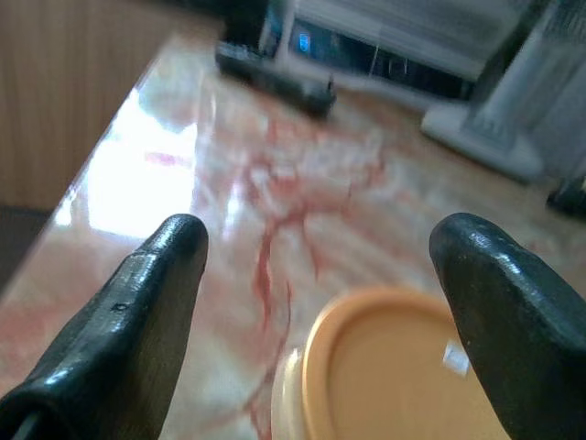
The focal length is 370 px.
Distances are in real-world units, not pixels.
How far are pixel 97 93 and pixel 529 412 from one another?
115.4 cm

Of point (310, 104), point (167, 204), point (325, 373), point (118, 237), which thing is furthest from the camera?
point (310, 104)

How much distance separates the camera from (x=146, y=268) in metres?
0.07

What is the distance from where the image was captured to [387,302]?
181 millimetres

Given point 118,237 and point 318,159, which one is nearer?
point 118,237

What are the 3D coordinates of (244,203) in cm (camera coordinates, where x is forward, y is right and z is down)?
(32.4, -4.5, -1.5)

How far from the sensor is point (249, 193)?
33.9 centimetres

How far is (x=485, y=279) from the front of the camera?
0.255ft

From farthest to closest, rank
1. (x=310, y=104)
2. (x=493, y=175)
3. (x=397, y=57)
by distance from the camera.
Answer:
(x=397, y=57) → (x=493, y=175) → (x=310, y=104)

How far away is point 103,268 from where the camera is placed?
0.22 m

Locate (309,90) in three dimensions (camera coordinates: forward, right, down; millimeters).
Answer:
(558, 21, -194)

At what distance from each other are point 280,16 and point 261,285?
848 millimetres

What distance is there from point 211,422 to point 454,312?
0.436 feet

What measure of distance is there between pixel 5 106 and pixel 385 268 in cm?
113.8

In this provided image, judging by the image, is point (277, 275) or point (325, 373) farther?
point (277, 275)

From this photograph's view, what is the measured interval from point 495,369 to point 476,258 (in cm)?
2.3

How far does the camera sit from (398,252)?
0.34 meters

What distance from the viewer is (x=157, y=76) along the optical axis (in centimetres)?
50.6

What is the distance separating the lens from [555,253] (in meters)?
0.47

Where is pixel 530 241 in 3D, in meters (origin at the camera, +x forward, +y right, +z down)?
(0.467, 0.295, 0.027)

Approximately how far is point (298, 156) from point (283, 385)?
324 mm

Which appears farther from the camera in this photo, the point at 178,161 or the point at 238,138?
the point at 238,138

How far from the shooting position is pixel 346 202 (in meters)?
0.39
